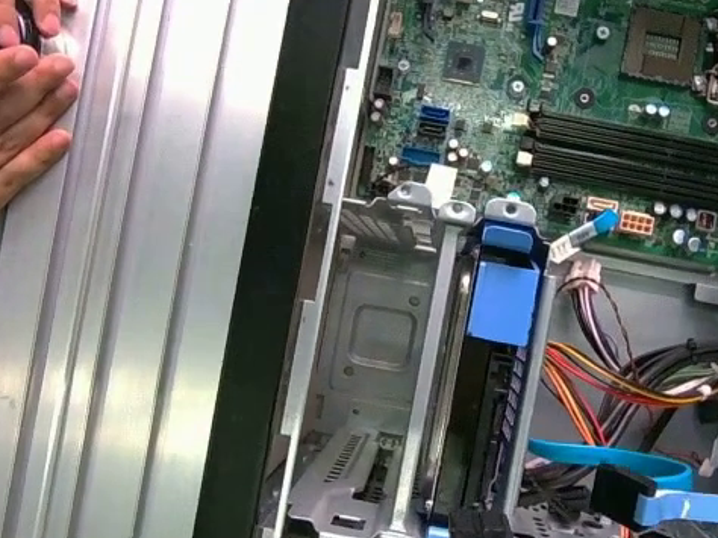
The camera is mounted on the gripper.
1. where is the motherboard at (559, 65) relative to the processor chip at (664, 40) in camera left/right, up/down, forward/back terms? In cm, please. No need to be exact. Count right and down and forward as positive.
(-6, 1, 0)
2. Given a 6 cm finger opening, is the processor chip narrow enough? (Y/N)
Y
